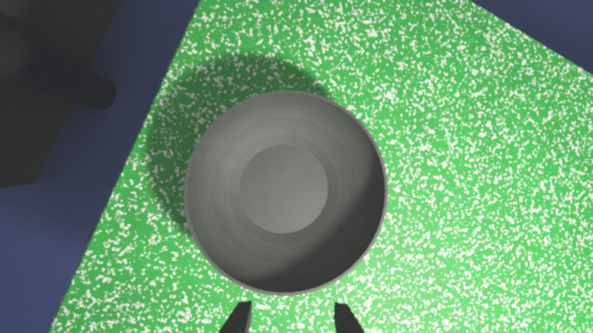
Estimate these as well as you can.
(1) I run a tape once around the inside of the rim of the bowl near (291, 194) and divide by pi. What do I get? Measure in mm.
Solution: Roughly 191 mm.
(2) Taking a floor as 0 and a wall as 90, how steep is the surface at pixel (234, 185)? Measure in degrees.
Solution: Roughly 26°.
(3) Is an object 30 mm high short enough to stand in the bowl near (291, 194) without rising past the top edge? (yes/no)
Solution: Yes.
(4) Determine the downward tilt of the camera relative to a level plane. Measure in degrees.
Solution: Roughly 80°.
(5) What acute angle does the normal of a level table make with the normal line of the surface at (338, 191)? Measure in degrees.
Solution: Roughly 28°.
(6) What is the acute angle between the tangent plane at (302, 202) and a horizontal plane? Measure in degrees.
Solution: Roughly 0°.
